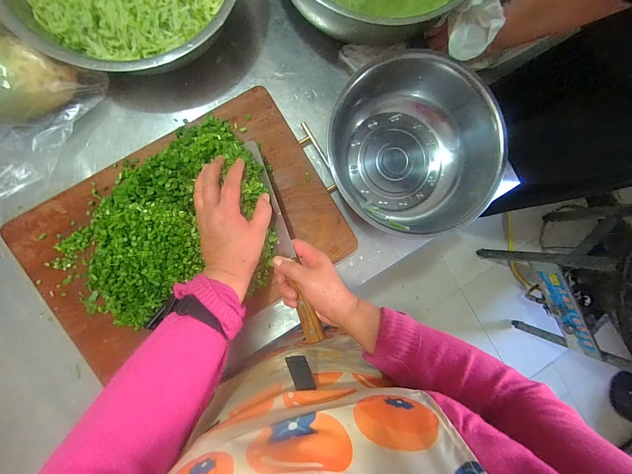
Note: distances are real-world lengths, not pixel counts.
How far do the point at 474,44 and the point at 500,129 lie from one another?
147 millimetres

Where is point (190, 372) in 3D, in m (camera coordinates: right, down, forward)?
(-0.131, 0.141, 0.289)

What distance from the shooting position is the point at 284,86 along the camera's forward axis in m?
0.502

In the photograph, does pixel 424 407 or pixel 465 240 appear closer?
pixel 424 407

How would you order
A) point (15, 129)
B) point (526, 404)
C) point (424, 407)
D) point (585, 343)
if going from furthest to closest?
point (585, 343) > point (15, 129) > point (526, 404) > point (424, 407)

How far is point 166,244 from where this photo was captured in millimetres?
406

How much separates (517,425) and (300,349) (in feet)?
0.968

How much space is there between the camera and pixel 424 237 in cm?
43.6

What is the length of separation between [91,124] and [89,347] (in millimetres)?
367

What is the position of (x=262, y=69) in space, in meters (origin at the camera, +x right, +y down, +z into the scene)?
(-0.095, -0.300, 0.496)

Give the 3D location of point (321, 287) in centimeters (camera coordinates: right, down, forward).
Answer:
(0.7, 6.6, 36.4)

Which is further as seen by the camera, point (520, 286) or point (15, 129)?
point (520, 286)

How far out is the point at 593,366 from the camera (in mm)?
1349

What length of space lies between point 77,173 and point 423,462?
2.009ft

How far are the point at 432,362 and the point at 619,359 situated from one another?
4.163 feet

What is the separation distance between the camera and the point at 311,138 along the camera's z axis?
48.8cm

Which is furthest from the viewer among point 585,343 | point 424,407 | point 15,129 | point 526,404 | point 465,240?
point 465,240

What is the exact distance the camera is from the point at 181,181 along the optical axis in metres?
0.410

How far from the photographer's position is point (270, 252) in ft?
1.359

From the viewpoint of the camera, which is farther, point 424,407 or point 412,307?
point 412,307

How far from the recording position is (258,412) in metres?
0.263

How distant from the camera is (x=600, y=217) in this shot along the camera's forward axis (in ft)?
3.701

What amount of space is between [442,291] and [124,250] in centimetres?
133.9
